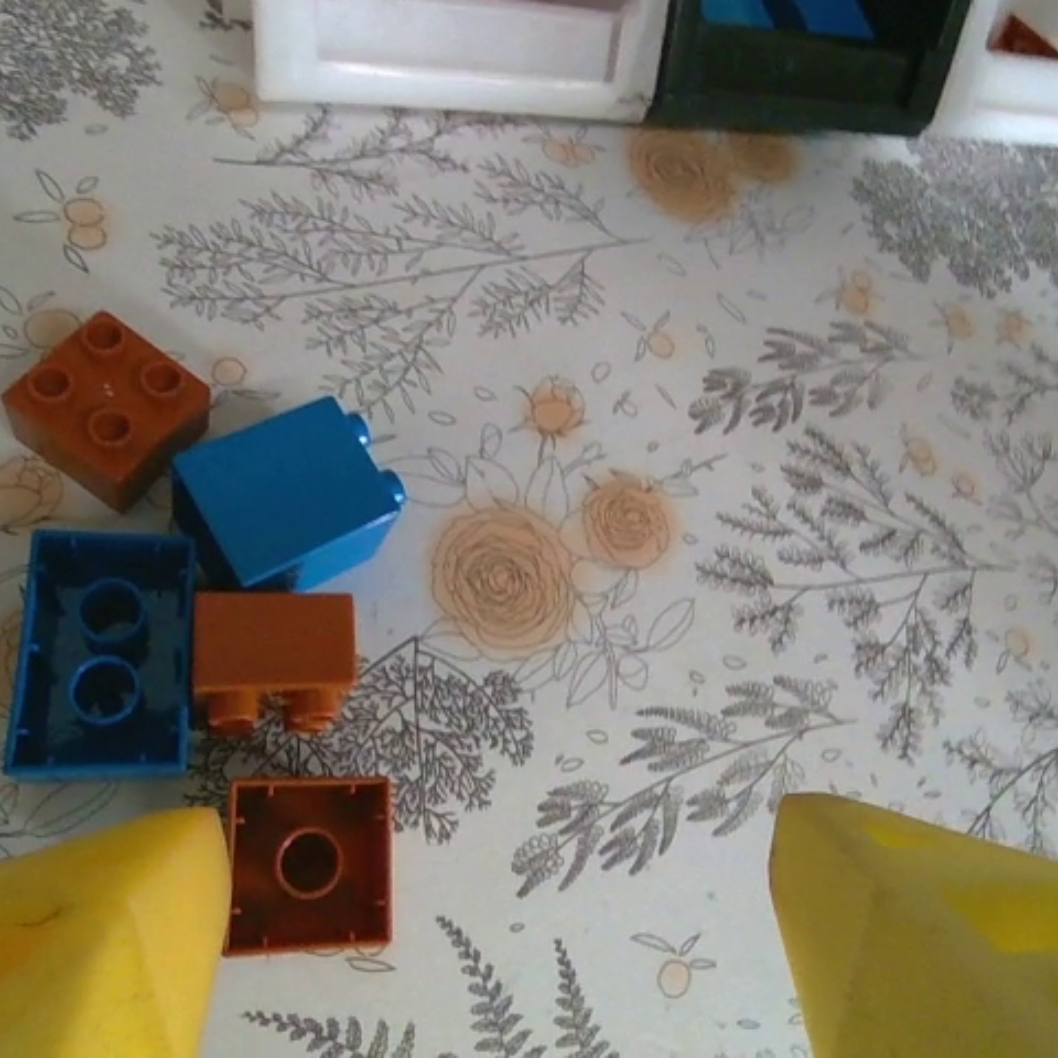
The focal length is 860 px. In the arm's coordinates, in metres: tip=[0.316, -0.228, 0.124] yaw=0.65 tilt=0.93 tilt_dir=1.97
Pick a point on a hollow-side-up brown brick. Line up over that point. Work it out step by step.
Hollow-side-up brown brick: at (311, 865)
Going straight down, the gripper lands at: (360, 883)
Gap right in the image ~ -0.009 m
Gap up in the image ~ 0.003 m
Image right, in the arm's axes = (cos(yaw), sin(yaw)) = (cos(0.65), sin(0.65)) = (0.796, 0.605)
Image up, in the arm's axes = (-sin(yaw), cos(yaw)) = (-0.605, 0.796)
Move = gap right * image right + gap up * image up = -0.009 * (0.796, 0.605) + 0.003 * (-0.605, 0.796) = (-0.009, -0.003) m
Goal = tip + move = (0.316, -0.228) + (-0.009, -0.003) = (0.307, -0.231) m
Length of the move = sqrt((-0.009)**2 + (-0.003)**2) = 0.009 m
Lined up before the move (within 0.02 m)? 0.009 < 0.02, so yes
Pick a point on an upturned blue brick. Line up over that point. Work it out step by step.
Upturned blue brick: at (106, 653)
Going straight down, the gripper lands at: (360, 883)
Gap right in the image ~ -0.053 m
Gap up in the image ~ 0.043 m
Image right, in the arm's axes = (cos(yaw), sin(yaw)) = (cos(0.65), sin(0.65)) = (0.796, 0.605)
Image up, in the arm's axes = (-sin(yaw), cos(yaw)) = (-0.605, 0.796)
Move = gap right * image right + gap up * image up = -0.053 * (0.796, 0.605) + 0.043 * (-0.605, 0.796) = (-0.068, 0.002) m
Goal = tip + move = (0.316, -0.228) + (-0.068, 0.002) = (0.248, -0.226) m
Length of the move = sqrt((-0.068)**2 + 0.002**2) = 0.068 m
Lined up before the move (within 0.02 m)? 0.068 >= 0.02, so no
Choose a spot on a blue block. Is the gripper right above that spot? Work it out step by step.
Blue block: at (289, 490)
Going straight down, the gripper lands at: (360, 883)
Gap right in the image ~ -0.021 m
Gap up in the image ~ 0.076 m
Image right, in the arm's axes = (cos(yaw), sin(yaw)) = (cos(0.65), sin(0.65)) = (0.796, 0.605)
Image up, in the arm's axes = (-sin(yaw), cos(yaw)) = (-0.605, 0.796)
Move = gap right * image right + gap up * image up = -0.021 * (0.796, 0.605) + 0.076 * (-0.605, 0.796) = (-0.063, 0.048) m
Goal = tip + move = (0.316, -0.228) + (-0.063, 0.048) = (0.253, -0.180) m
Length of the move = sqrt((-0.063)**2 + 0.048**2) = 0.079 m
Lined up (within 0.02 m)? 0.079 >= 0.02, so no
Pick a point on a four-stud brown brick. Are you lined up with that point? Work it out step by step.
Four-stud brown brick: at (106, 406)
Going straight down, the gripper lands at: (360, 883)
Gap right in the image ~ -0.062 m
Gap up in the image ~ 0.096 m
Image right, in the arm's axes = (cos(yaw), sin(yaw)) = (cos(0.65), sin(0.65)) = (0.796, 0.605)
Image up, in the arm's axes = (-sin(yaw), cos(yaw)) = (-0.605, 0.796)
Move = gap right * image right + gap up * image up = -0.062 * (0.796, 0.605) + 0.096 * (-0.605, 0.796) = (-0.107, 0.039) m
Goal = tip + move = (0.316, -0.228) + (-0.107, 0.039) = (0.209, -0.189) m
Length of the move = sqrt((-0.107)**2 + 0.039**2) = 0.114 m
Lined up (within 0.02 m)? 0.114 >= 0.02, so no
